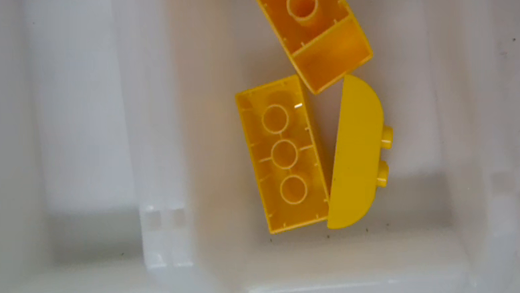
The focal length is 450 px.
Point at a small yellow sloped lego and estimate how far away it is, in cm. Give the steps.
Position in the image: (364, 134)
Edge pixels: (353, 223), (370, 87)
Span in pixels = √((370 - 353)² + (223 - 87)²) = 137 px
True span ≈ 5.6 cm
Depth = focal length · true span / span in pixels = 450 · 5.6 / 137 = 18.4 cm
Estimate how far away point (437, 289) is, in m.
0.189
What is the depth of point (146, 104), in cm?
16.1
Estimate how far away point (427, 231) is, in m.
0.219
